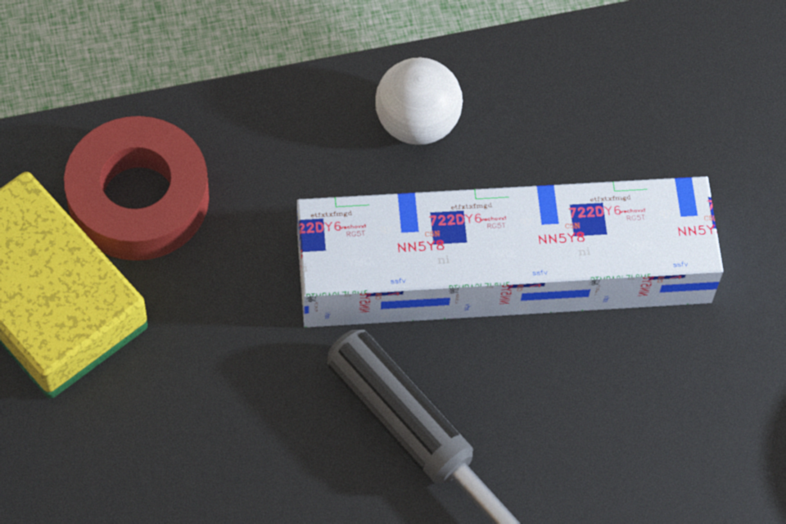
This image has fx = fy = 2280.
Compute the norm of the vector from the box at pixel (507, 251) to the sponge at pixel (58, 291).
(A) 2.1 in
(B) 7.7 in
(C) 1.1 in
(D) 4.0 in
B

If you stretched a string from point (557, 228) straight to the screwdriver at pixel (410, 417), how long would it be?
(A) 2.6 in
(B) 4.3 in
B

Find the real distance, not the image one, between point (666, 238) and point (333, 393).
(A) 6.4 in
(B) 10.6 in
A

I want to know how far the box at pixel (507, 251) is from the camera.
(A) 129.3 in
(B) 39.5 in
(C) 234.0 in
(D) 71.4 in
B

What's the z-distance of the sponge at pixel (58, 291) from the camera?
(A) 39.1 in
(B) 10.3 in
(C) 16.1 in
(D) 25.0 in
A

